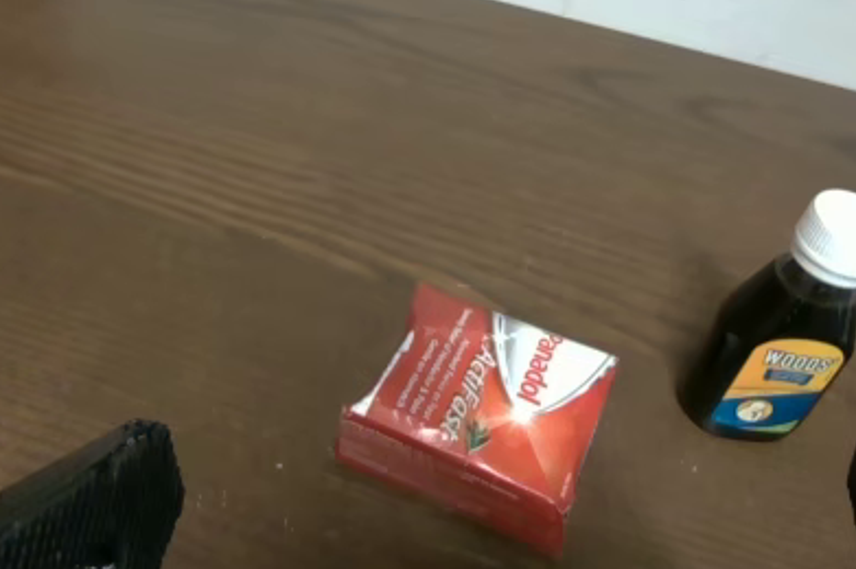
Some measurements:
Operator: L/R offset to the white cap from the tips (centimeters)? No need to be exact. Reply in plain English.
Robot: The left/right gap between the gripper fingers and the white cap measures 12cm to the right.
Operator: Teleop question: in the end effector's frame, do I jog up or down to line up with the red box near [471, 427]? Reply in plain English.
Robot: In gripper coordinates, pointing straight at the red box near [471, 427] requires the gripper to move down.
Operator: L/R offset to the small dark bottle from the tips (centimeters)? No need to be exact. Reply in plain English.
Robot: The left/right gap between the gripper fingers and the small dark bottle measures 10cm to the right.
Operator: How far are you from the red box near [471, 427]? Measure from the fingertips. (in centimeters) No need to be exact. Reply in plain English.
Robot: The Euclidean distance from the gripper fingertips to the red box is 15cm.
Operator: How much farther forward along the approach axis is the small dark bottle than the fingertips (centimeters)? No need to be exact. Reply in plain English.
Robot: Only counting the approach direction, the small dark bottle is forward of the fingertip plane by 14cm.
